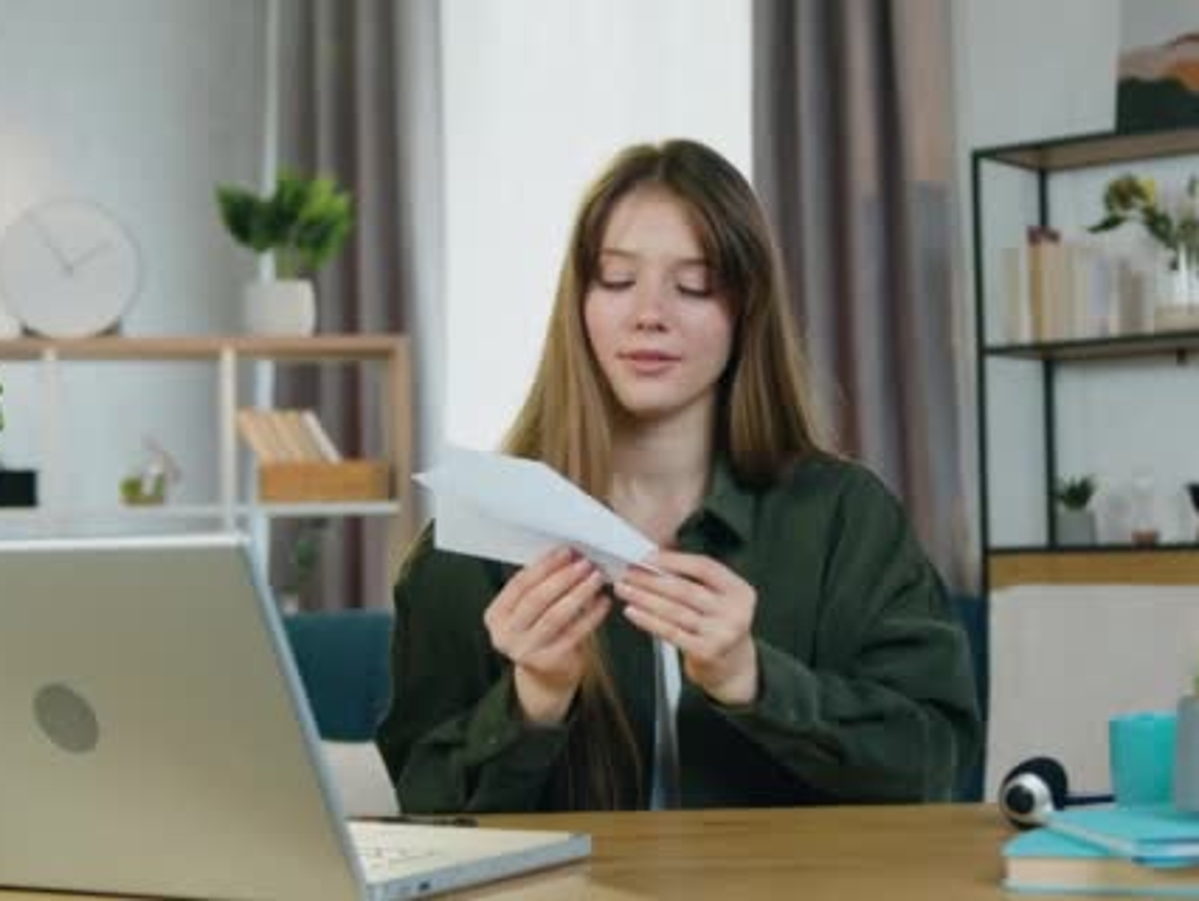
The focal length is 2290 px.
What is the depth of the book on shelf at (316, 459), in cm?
499.6
